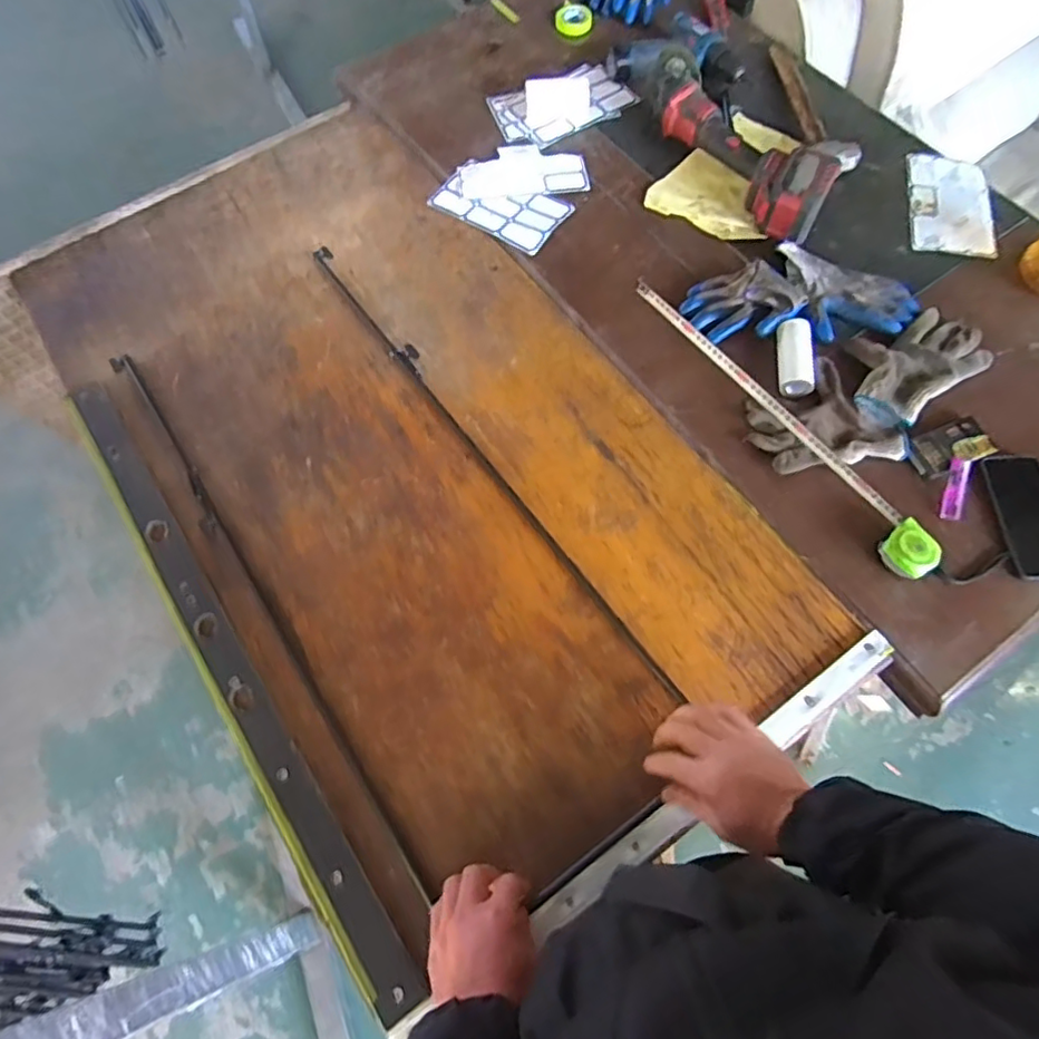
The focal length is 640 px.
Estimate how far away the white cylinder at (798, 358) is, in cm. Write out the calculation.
Edge pixels: (794, 317), (797, 399)
True span ~ 10.9 cm
Span in pixels = sqrt((797 - 794)**2 + (399 - 317)**2) = 82 px
Distance from the camera = focal length * true span / span in pixels = 640 * 10.9 / 82 = 85.1 cm
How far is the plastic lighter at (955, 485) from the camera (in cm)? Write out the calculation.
Edge pixels: (961, 459), (949, 521)
True span ~ 7.6 cm
Span in pixels = sqrt((961 - 949)**2 + (521 - 459)**2) = 63 px
Distance from the camera = focal length * true span / span in pixels = 640 * 7.6 / 63 = 77.2 cm
